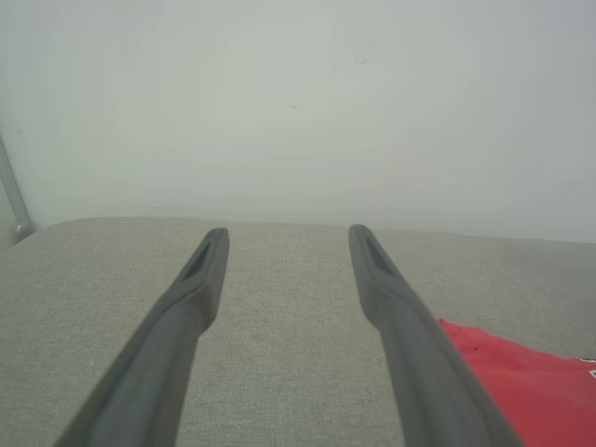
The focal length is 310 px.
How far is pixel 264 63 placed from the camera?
515 mm

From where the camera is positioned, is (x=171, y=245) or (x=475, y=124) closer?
(x=171, y=245)

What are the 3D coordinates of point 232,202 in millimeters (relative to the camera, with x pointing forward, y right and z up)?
(644, -138, 45)

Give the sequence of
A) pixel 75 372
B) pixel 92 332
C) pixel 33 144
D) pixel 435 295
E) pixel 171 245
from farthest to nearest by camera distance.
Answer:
pixel 33 144 > pixel 171 245 > pixel 435 295 > pixel 92 332 > pixel 75 372

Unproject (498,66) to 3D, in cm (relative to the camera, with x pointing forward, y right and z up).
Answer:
(52.5, 36.2, 28.5)

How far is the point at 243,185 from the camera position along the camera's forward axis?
625 millimetres

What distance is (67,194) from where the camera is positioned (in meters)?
0.632

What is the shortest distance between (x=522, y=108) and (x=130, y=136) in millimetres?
753

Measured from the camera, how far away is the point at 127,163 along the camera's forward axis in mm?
600

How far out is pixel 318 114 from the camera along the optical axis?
0.558 m

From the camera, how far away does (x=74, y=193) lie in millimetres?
631

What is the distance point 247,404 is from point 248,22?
1.742 ft

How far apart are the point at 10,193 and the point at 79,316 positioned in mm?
508

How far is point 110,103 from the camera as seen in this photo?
541 mm

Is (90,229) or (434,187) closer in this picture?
(90,229)

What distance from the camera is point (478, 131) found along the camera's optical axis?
58.1cm

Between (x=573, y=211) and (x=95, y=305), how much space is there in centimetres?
94.1
